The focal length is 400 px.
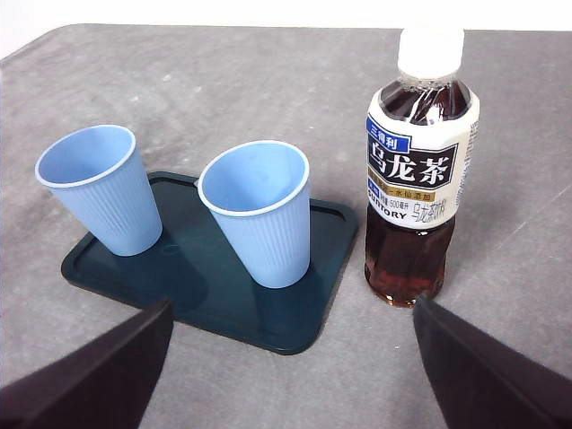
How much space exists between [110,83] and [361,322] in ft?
1.864

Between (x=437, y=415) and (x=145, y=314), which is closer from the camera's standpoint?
(x=145, y=314)

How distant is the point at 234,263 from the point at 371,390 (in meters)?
0.159

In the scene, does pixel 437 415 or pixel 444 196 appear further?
pixel 437 415

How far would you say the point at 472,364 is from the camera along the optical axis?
3.45 inches

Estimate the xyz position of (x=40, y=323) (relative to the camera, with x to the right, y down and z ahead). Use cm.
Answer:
(-21.7, 9.7, 36.4)

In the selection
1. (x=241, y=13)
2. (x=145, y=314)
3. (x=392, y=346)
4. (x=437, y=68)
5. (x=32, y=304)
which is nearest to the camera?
(x=145, y=314)

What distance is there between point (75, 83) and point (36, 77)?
10.1 centimetres

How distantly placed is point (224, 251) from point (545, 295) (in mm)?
269

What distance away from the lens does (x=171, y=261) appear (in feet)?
1.261

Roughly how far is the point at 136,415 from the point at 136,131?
0.510 metres

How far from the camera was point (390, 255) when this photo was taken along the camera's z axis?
11.18 inches

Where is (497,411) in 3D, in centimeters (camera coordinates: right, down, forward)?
(4.2, 3.9, 7.9)

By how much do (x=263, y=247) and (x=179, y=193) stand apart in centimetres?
19.2

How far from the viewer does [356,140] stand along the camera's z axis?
1.551 feet

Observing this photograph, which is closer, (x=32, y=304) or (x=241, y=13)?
(x=32, y=304)

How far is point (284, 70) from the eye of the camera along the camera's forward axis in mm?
610

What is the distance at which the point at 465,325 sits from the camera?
100 mm

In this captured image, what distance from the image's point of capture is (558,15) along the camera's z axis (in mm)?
554

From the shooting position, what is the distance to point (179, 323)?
0.342 m

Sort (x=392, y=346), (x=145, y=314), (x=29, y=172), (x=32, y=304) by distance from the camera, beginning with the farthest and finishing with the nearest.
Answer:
1. (x=29, y=172)
2. (x=32, y=304)
3. (x=392, y=346)
4. (x=145, y=314)

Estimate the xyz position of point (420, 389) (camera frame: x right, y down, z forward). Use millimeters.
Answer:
(93, 121, 279)

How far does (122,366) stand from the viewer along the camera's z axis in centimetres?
9.3
